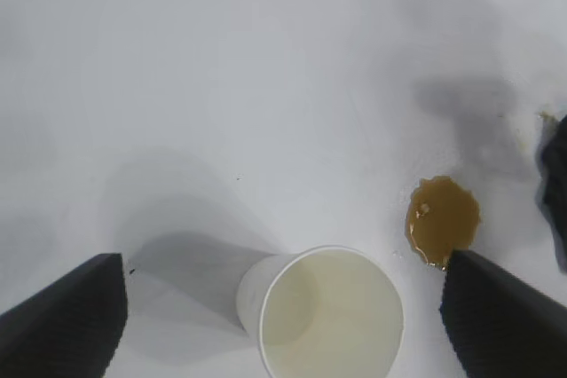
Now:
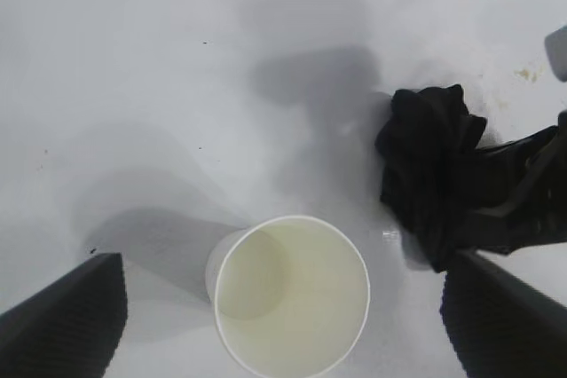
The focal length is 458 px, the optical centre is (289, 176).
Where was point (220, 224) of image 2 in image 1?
[253, 250]
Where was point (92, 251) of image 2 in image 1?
[132, 273]
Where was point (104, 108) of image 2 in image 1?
[149, 136]
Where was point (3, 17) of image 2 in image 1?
[60, 48]
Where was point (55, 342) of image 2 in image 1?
on the gripper
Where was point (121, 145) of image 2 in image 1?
[163, 171]
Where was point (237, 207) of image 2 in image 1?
[269, 233]
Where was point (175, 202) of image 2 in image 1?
[211, 228]
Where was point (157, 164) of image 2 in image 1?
[196, 190]
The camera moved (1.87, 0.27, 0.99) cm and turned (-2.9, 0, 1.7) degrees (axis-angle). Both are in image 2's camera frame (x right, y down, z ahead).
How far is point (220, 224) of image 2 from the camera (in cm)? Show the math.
In image 1: (253, 250)
Lens distortion: small
With the camera's turn undone = (253, 250) rotated by (2.9, 0, -1.7) degrees = (255, 227)
Shift in x = 255 - 220 = 35 px
Pixels from centre = 255 - 289 = -34 px
Depth = (focal length * move right - pixels from centre * move ahead) / shift = (458 * 1.87 - (-34) * 0.99) / 35 = (856.46 - (-33.66)) / 35 = 890.12 / 35 = 25.4 cm
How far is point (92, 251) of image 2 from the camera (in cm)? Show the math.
In image 1: (132, 273)
Lens distortion: small
With the camera's turn undone = (132, 273) rotated by (2.9, 0, -1.7) degrees = (136, 254)
Shift in x = 136 - 92 = 44 px
Pixels from centre = 136 - 289 = -153 px
Depth = (focal length * move right - pixels from centre * move ahead) / shift = (458 * 1.87 - (-153) * 0.99) / 44 = (856.46 - (-151.47)) / 44 = 1007.93 / 44 = 22.9 cm
